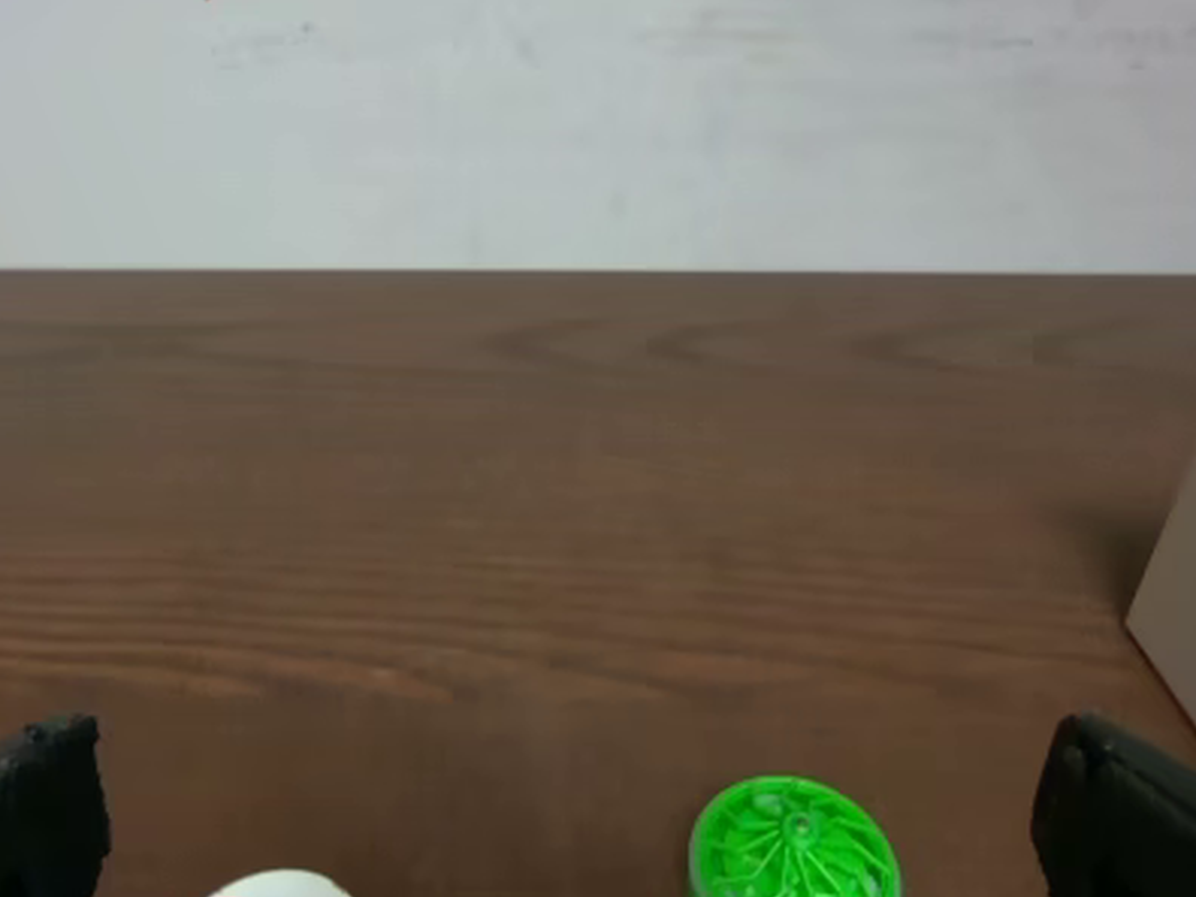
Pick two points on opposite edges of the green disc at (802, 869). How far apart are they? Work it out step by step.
True size ≈ 5.1 cm
Edges: (690, 869), (898, 869)
Size in pixels = 898 - 690 = 208 px
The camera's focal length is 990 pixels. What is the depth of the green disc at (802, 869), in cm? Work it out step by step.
Depth = focal length · true size / size in pixels = 990 · 5.1 / 208 = 24.3 cm
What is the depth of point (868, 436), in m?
0.451
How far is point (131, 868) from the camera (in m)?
0.267
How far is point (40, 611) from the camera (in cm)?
35.1
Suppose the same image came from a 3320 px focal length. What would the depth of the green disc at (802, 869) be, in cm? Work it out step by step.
Depth = focal length · true size / size in pixels = 3320 · 5.1 / 208 = 81.4 cm
